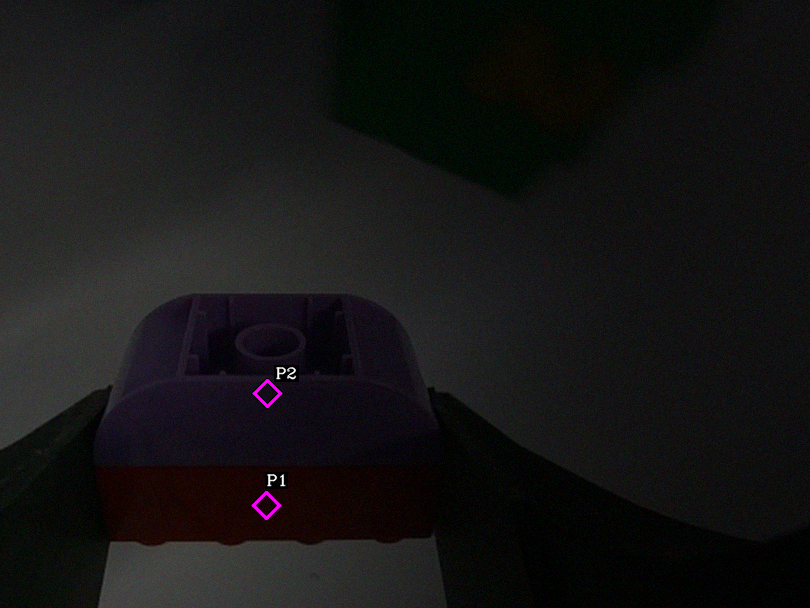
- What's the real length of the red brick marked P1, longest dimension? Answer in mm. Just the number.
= 61
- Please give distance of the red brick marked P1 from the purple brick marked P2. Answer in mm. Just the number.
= 23
